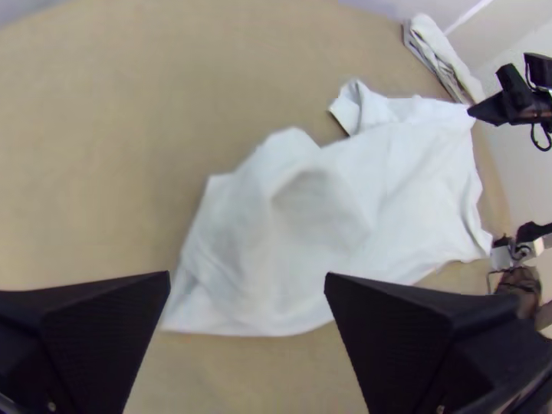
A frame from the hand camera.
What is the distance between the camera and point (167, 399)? 18.5 cm
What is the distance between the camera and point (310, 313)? 24.1 cm
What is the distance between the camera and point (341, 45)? 40.1 cm
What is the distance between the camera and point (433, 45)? 49.9 cm
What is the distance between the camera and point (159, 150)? 23.6 cm
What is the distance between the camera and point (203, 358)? 21.0 cm
